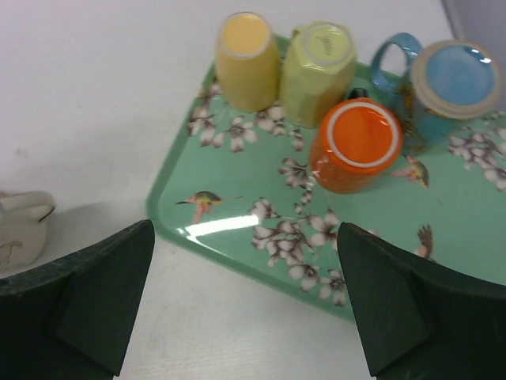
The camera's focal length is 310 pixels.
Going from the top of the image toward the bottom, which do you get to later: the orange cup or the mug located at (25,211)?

the mug

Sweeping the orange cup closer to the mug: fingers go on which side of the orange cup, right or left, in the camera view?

right

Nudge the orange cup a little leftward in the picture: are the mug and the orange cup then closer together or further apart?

closer together

